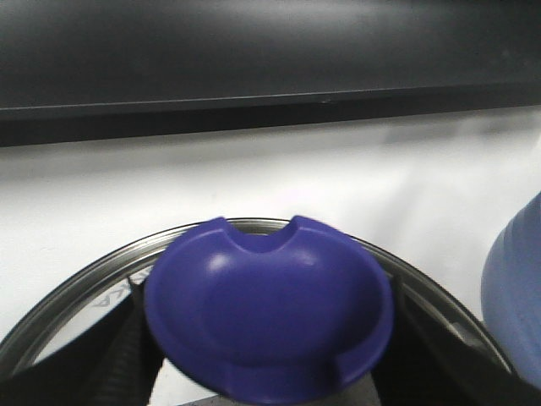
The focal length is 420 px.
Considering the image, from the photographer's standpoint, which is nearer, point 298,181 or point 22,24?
point 22,24

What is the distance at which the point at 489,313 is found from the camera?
0.598 feet

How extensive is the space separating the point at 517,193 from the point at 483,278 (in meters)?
0.33

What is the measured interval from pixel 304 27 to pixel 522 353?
0.23 meters

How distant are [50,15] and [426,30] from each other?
25.4 cm

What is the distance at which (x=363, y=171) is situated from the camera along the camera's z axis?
0.39m

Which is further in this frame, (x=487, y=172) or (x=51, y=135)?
(x=487, y=172)

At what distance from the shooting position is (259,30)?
0.27 metres

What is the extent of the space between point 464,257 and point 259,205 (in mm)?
269

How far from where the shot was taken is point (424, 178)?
1.380ft

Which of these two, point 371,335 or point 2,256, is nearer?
point 371,335

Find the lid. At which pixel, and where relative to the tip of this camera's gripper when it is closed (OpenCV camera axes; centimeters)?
[266,313], offset (-0.1, 0.1, -0.4)

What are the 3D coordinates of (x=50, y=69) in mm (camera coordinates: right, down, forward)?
(-121, -64, 231)

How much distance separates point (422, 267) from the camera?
46.6 cm

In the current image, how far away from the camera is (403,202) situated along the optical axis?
42.3cm

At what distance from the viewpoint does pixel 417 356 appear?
0.10 m

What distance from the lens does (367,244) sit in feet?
0.65

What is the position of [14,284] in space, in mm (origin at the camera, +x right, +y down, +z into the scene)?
(-193, 74, 318)
